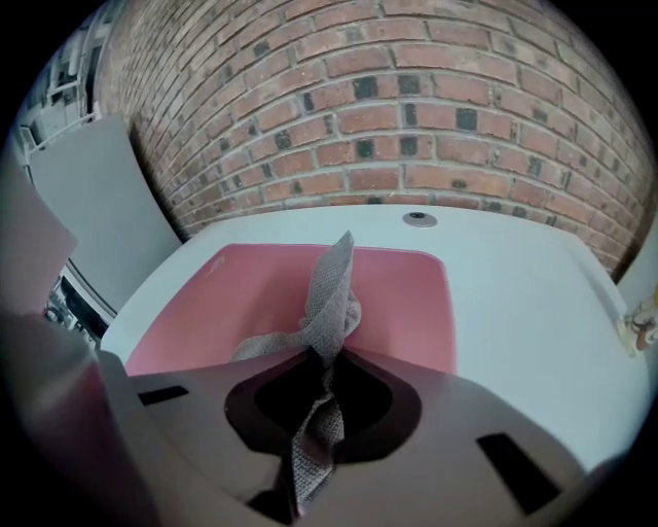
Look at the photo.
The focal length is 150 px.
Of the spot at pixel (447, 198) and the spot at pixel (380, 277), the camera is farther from the spot at pixel (447, 198).
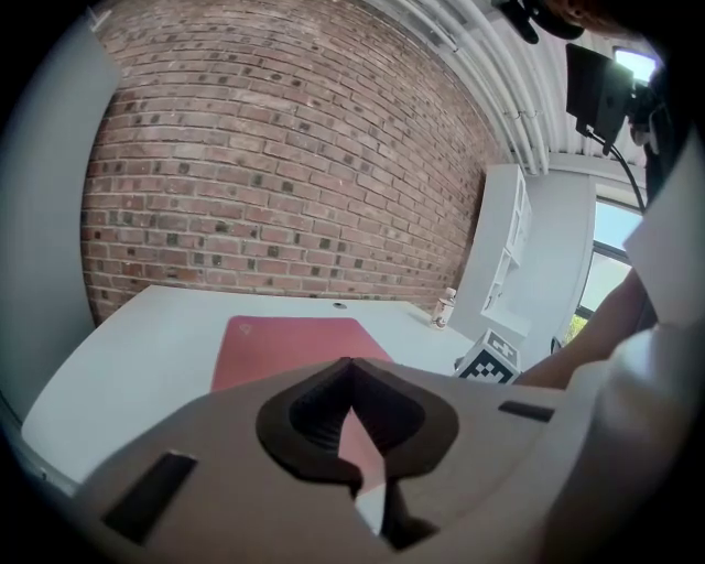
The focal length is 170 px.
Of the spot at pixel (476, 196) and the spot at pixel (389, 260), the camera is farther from the spot at pixel (476, 196).
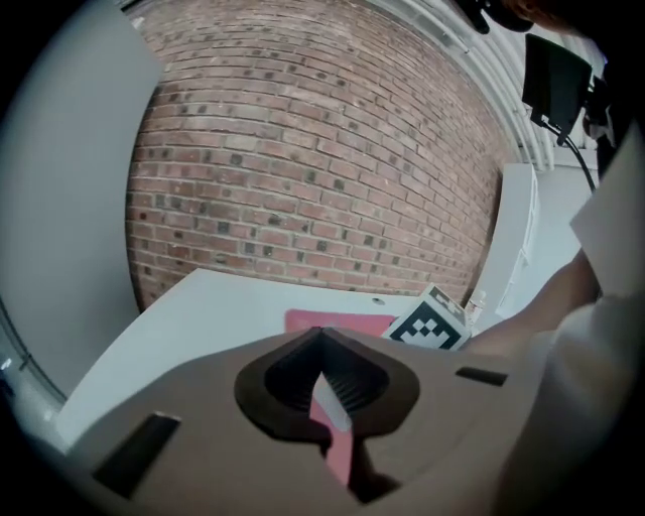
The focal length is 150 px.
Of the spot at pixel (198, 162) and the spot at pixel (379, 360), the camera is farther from the spot at pixel (198, 162).
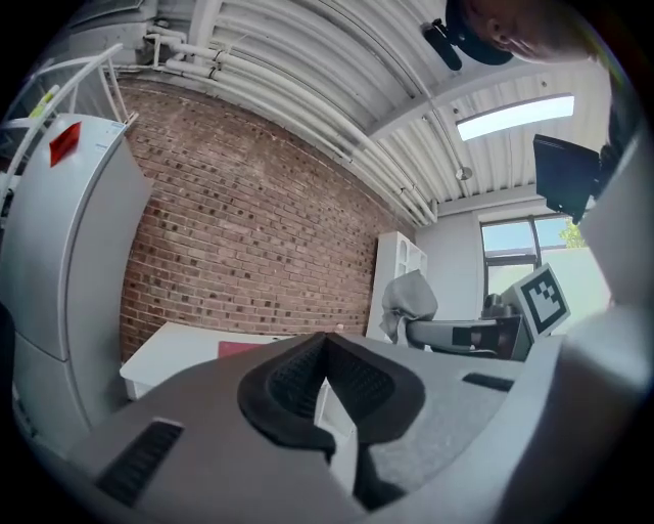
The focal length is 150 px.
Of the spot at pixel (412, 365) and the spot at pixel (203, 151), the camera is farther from the spot at pixel (203, 151).
